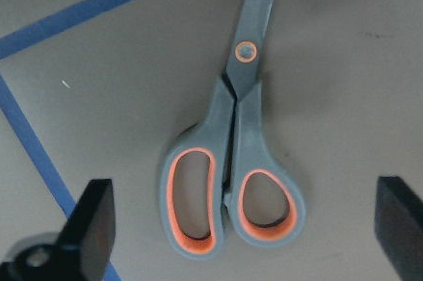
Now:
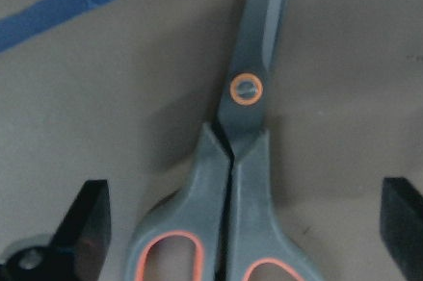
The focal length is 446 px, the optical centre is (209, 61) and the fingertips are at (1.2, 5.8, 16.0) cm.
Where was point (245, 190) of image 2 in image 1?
[244, 120]
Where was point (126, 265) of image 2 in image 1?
[162, 171]
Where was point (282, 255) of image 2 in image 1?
[269, 167]
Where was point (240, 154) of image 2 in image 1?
[241, 96]
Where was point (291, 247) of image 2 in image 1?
[276, 162]
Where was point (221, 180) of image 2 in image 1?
[228, 114]
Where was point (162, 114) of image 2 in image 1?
[189, 68]
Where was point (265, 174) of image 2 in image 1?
[258, 110]
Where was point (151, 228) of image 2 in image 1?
[180, 145]
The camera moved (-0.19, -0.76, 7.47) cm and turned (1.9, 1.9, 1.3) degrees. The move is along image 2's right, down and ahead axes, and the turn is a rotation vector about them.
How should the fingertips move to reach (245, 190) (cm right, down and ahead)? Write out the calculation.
Same point in image 1: (244, 120)
Lens distortion: small
Corrected for the turn = (244, 120) rotated by (-1.9, -1.9, -1.3) degrees = (231, 134)
Parallax in y = 134 - 190 = -56 px
Pixels from centre = 134 - 61 = 73 px
Depth = (focal length · move down - pixels from centre · move ahead) / parallax = (446 · (-0.76) - 73 · 7.47) / (-56) = (-338.96 - 545.31) / (-56) = -884.27 / (-56) = 15.8 cm
Right of the camera = (x - centre x) · depth / focal length = (245 - 209) · 15.8 / 446 = 1.3 cm
Down from the camera = (y - centre y) · depth / focal length = (190 - 61) · 15.8 / 446 = 4.6 cm
Offset = (right, down, depth) - fingertips = (1.3, 4.6, 15.8) - (1.2, 5.8, 16.0) = (0.1, -1.2, -0.2) cm
If I closed now, would that point be between the fingertips? maybe
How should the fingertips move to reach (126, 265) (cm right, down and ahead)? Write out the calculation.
Same point in image 1: (162, 171)
Lens distortion: small
Corrected for the turn = (162, 171) rotated by (-1.9, -1.9, -1.3) degrees = (149, 189)
Parallax in y = 189 - 265 = -76 px
Pixels from centre = 189 - 61 = 128 px
Depth = (focal length · move down - pixels from centre · move ahead) / parallax = (446 · (-0.76) - 128 · 7.47) / (-76) = (-338.96 - 956.16) / (-76) = -1295.12 / (-76) = 17.0 cm
Right of the camera = (x - centre x) · depth / focal length = (126 - 209) · 17.0 / 446 = -3.2 cm
Down from the camera = (y - centre y) · depth / focal length = (265 - 61) · 17.0 / 446 = 7.8 cm
Offset = (right, down, depth) - fingertips = (-3.2, 7.8, 17.0) - (1.2, 5.8, 16.0) = (-4.4, 2.0, 1.0) cm
If I closed now, would that point be between the fingertips? no
